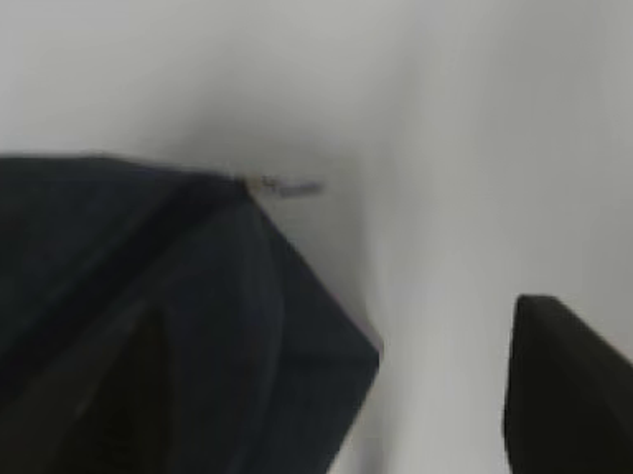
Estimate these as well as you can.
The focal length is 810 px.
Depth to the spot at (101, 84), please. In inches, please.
13.1
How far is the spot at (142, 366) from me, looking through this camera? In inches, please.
4.2
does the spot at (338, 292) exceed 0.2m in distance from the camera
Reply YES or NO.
YES
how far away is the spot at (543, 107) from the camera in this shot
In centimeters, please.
30.6
